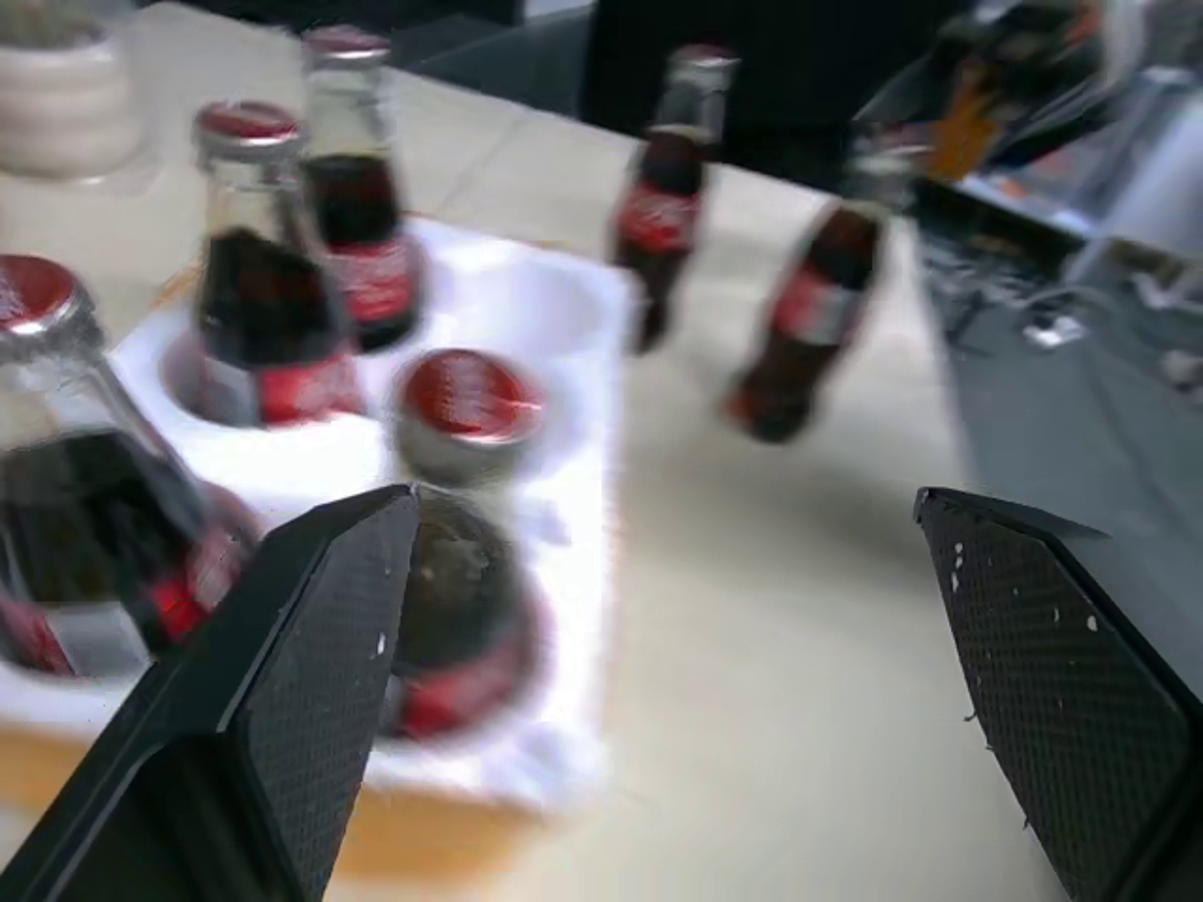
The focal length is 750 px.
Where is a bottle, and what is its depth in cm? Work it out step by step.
Pixel: (658, 215)
Opposite edges: (641, 289), (699, 46)
Size in the image = sqrt((699 - 641)**2 + (289 - 46)**2) = 250 px
Actual size ~ 13.0 cm
Depth = focal length * actual size / size in the image = 750 * 13.0 / 250 = 39.0 cm
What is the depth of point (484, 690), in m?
0.189
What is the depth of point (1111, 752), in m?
0.064
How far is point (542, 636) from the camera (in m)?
0.209
